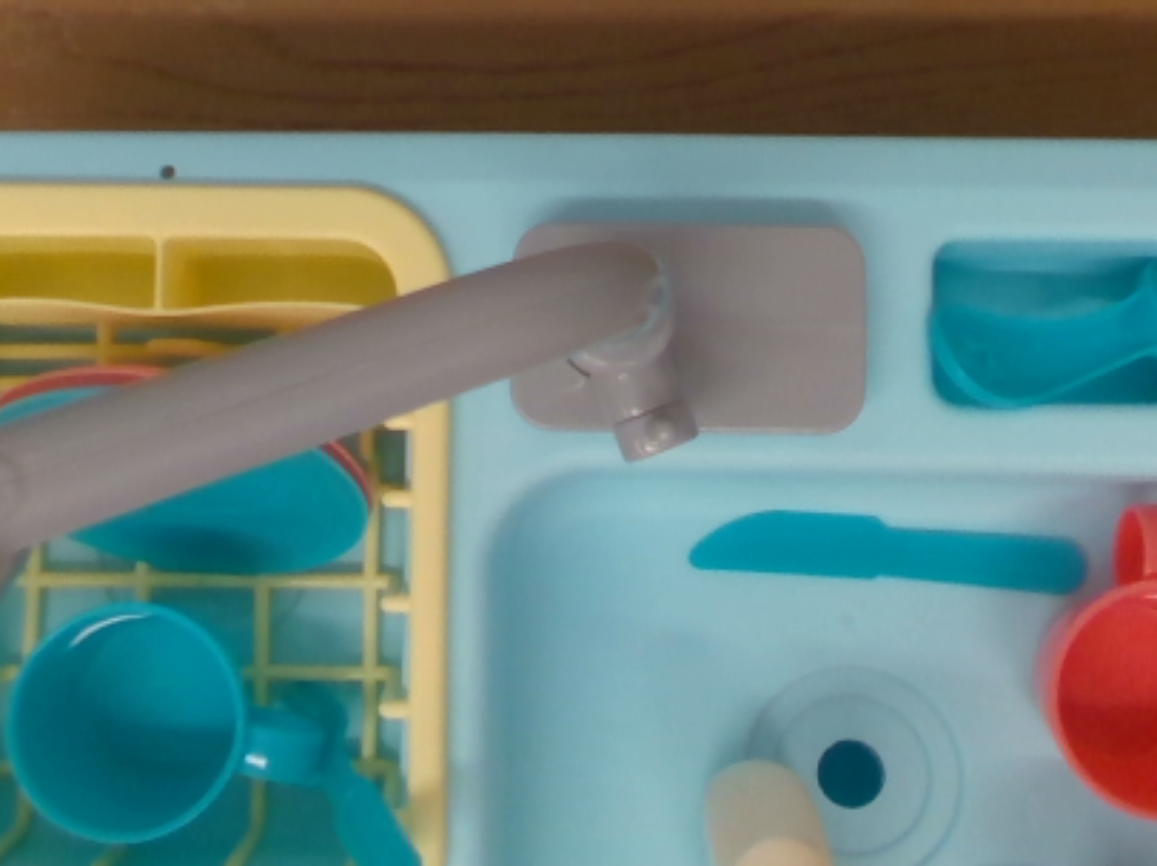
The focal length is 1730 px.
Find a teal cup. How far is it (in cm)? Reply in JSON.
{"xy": [129, 719], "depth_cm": 47.6}
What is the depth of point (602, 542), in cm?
48.5
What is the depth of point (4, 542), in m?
0.24
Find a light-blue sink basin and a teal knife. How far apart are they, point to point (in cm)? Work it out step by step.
Light-blue sink basin: at (577, 756), depth ≈ 48.2 cm
Teal knife: at (890, 554), depth ≈ 48.0 cm
Difference in the image plane ≈ 10.3 cm
Depth difference = 48.2 − 48.0 = 0.2 cm
Distance = √(difference in the image plane² + depth difference²) = √(10.3² + 0.2²) = 10.3 cm
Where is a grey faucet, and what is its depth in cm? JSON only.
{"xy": [206, 414], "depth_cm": 24.7}
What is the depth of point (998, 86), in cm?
53.0
